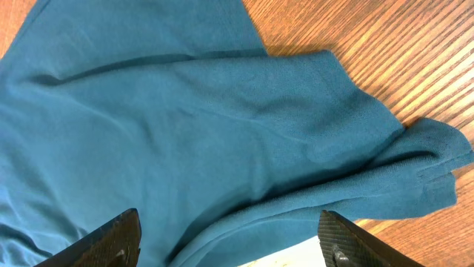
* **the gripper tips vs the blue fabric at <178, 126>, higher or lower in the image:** lower
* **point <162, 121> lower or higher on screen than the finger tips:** higher
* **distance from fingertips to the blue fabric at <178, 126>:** 8 in
